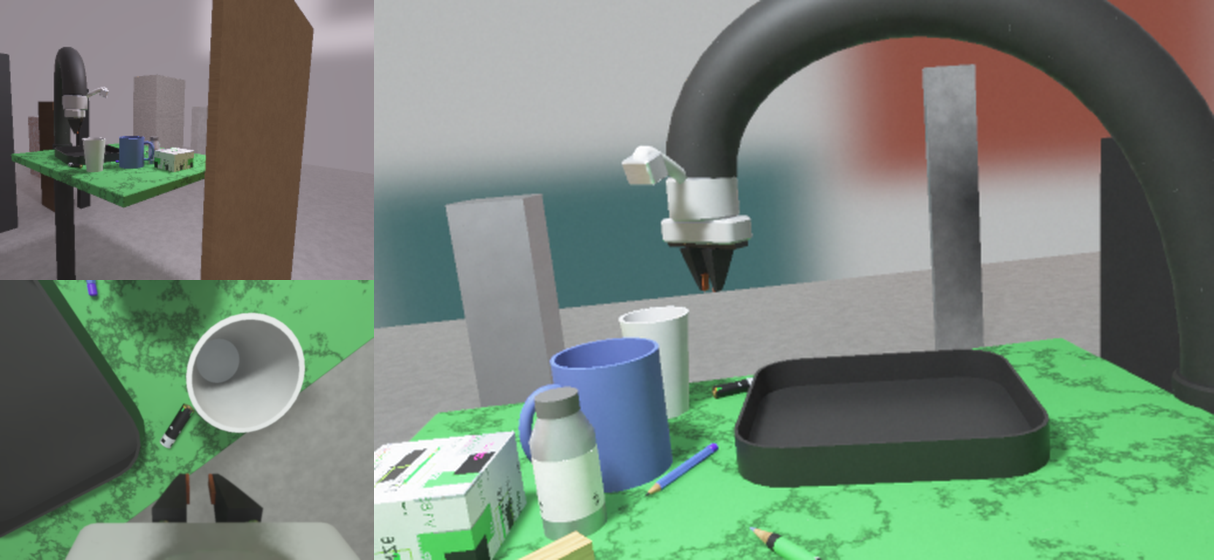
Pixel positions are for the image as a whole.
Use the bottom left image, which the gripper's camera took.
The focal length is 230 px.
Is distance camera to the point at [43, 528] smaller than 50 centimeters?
Yes.
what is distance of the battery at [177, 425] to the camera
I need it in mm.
The camera is 238 millimeters from the battery at [177, 425].
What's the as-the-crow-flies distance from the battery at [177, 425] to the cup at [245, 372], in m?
0.086 meters
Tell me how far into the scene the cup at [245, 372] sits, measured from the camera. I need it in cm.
Roughly 21.0 centimeters from the viewpoint.
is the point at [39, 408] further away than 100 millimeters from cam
Yes.
